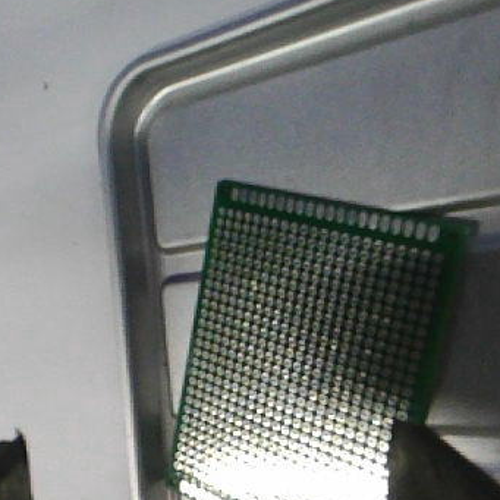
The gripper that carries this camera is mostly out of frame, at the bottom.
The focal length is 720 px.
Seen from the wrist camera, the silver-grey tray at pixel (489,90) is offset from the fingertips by 5 centimeters right.
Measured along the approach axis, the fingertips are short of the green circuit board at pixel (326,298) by 5 centimeters.
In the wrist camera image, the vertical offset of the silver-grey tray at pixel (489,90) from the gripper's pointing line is 6 centimeters up.
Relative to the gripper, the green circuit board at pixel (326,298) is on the right.
